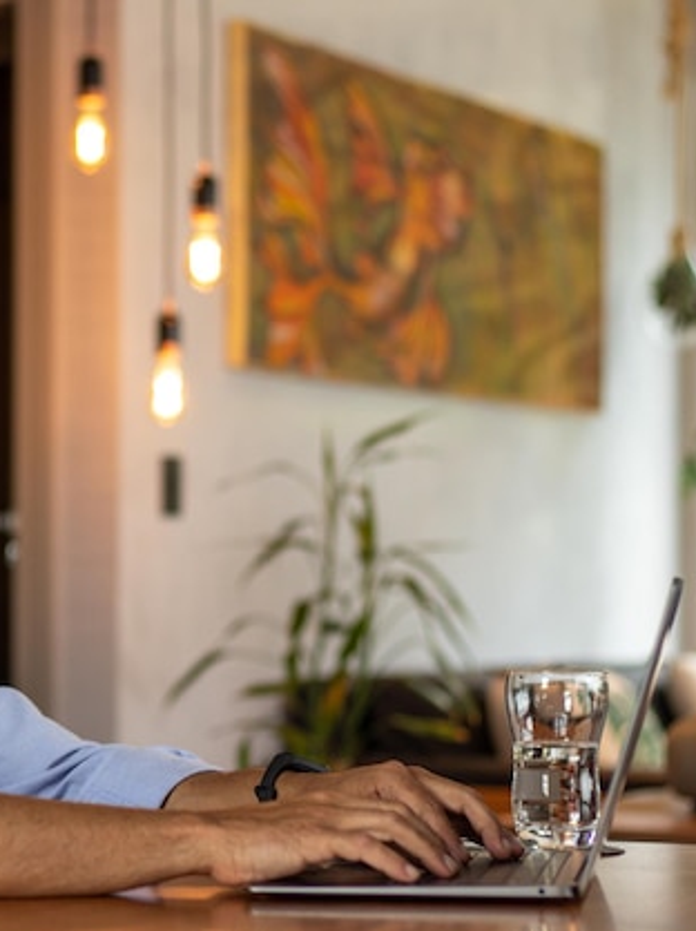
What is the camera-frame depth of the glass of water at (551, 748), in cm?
191.8
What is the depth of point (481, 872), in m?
1.66
